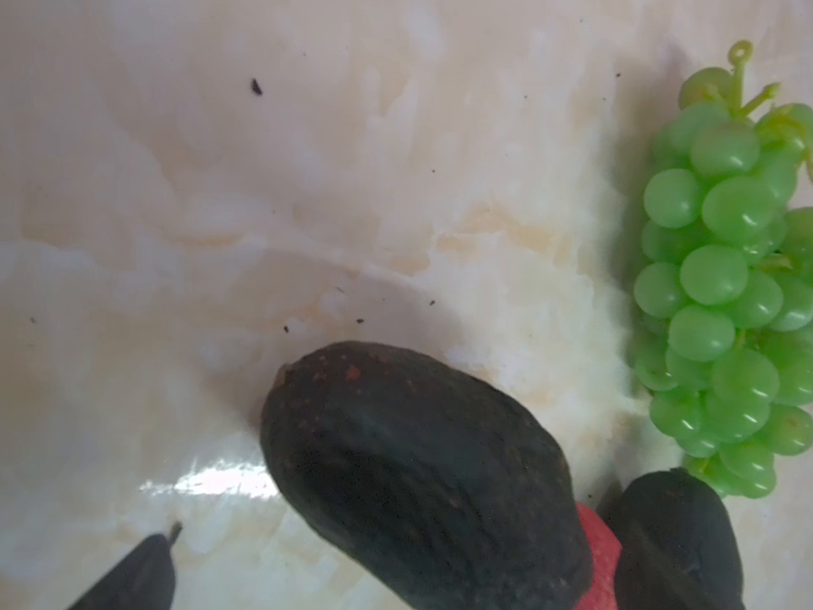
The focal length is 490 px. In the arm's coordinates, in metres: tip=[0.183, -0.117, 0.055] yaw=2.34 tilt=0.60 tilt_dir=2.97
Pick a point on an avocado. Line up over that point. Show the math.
Avocado: at (418, 492)
Going straight down, the gripper lands at: (366, 544)
Offset right in the image ≈ 0.010 m
Offset up in the image ≈ 0.010 m
Image right, in the arm's axes = (cos(yaw), sin(yaw)) = (cos(2.34), sin(2.34)) = (-0.696, 0.718)
Image up, in the arm's axes = (-sin(yaw), cos(yaw)) = (-0.718, -0.696)
Move = offset right * image right + offset up * image up = 0.010 * (-0.696, 0.718) + 0.010 * (-0.718, -0.696) = (-0.014, 0.000) m
Target = tip + move = (0.183, -0.117) + (-0.014, 0.000) = (0.169, -0.117) m
Distance to move = sqrt((-0.014)^2 + 0.000^2) = 0.014 m
Lined up before the move (within 0.02 m)? 0.014 < 0.02, so yes
